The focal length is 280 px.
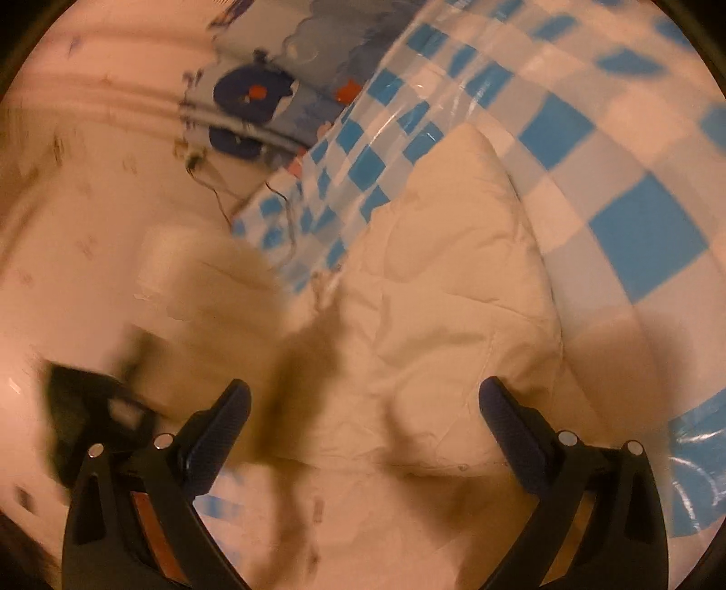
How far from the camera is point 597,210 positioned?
0.343 feet

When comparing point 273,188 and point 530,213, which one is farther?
point 273,188

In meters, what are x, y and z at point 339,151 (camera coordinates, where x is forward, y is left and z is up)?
(0.457, 0.049, 0.279)

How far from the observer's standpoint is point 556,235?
129mm

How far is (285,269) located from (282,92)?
21.00 inches

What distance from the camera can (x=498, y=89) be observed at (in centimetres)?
19.1

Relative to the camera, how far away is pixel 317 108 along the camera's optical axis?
2.121 ft

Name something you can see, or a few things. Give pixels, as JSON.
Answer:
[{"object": "cream jacket", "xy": [445, 290]}]

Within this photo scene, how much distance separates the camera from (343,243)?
41.7cm

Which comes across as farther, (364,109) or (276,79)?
(276,79)

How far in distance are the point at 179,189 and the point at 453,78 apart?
116.2 cm

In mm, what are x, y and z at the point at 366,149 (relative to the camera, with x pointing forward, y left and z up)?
(389, 0, 241)

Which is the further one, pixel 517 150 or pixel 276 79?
pixel 276 79

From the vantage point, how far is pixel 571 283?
0.376 ft

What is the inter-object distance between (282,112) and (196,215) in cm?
69.7

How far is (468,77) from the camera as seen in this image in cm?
22.8

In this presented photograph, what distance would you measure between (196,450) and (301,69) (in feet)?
2.644

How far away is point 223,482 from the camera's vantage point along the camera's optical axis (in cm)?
45.8
